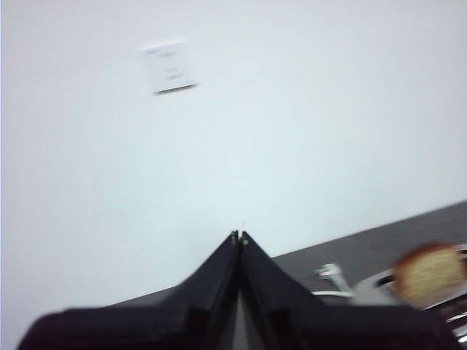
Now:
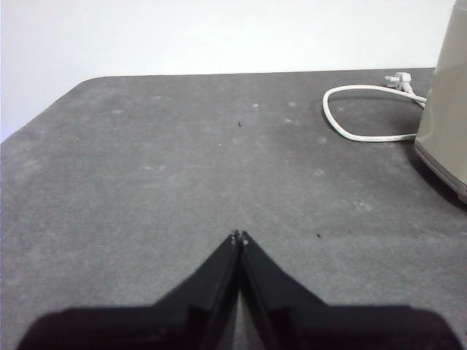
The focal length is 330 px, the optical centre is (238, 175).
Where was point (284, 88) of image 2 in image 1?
hidden
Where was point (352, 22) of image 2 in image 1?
[275, 224]
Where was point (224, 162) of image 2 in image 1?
out of view
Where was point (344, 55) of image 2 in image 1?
[277, 247]
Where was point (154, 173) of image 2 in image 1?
out of view
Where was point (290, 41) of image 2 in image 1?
hidden
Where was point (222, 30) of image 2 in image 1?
[171, 257]
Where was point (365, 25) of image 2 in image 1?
[286, 223]
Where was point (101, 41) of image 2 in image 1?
[63, 297]
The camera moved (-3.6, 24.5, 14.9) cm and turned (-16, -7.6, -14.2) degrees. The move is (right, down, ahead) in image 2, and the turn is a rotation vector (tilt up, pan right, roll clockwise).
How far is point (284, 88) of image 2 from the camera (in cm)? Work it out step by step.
Match in image 1: hidden, so can't triangulate
Estimated depth: about 65.5 cm
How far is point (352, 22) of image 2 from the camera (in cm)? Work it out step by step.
Match in image 1: (275, 224)
Lens distortion: small
Corrected for the turn = (275, 224) rotated by (16, 7.6, 14.2) degrees = (318, 145)
Parallax in y = 145 - 22 = 123 px
Pixels from centre = 145 - 175 = -30 px
Depth = (focal length * move down - pixels from centre * move ahead) / parallax = (330 * 24.5 - (-30) * 14.9) / 123 = (8085 - (-447)) / 123 = 8532 / 123 = 69.4 cm
